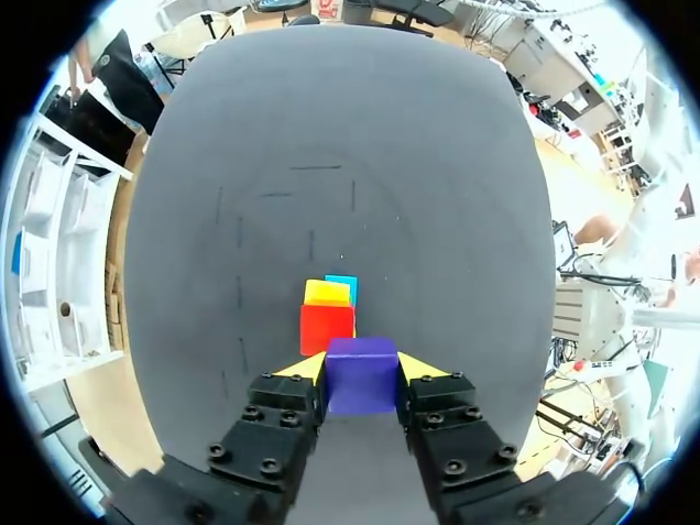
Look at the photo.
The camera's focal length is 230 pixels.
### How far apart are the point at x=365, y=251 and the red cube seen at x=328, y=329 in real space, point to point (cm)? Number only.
13.7

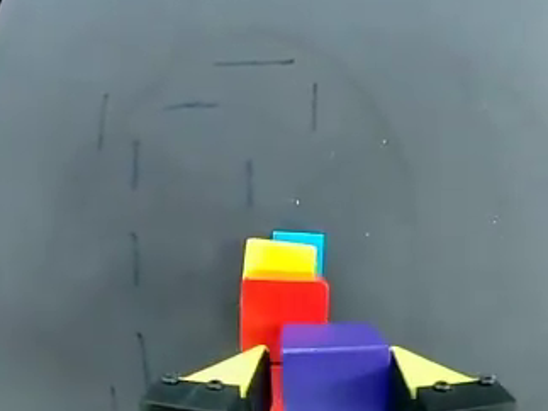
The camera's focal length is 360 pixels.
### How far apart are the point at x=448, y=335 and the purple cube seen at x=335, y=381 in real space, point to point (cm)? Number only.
18.9

